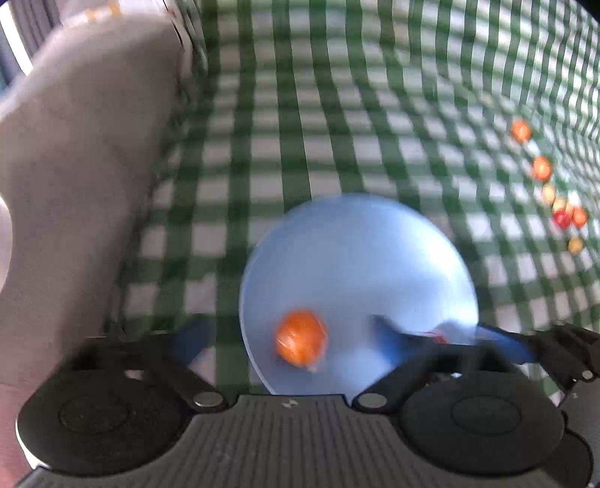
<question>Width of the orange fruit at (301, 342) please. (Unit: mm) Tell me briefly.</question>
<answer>The orange fruit at (301, 342) measures 37 millimeters across.</answer>
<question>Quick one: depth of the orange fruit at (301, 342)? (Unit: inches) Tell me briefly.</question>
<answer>The camera sees the orange fruit at (301, 342) at a depth of 7.2 inches.</answer>
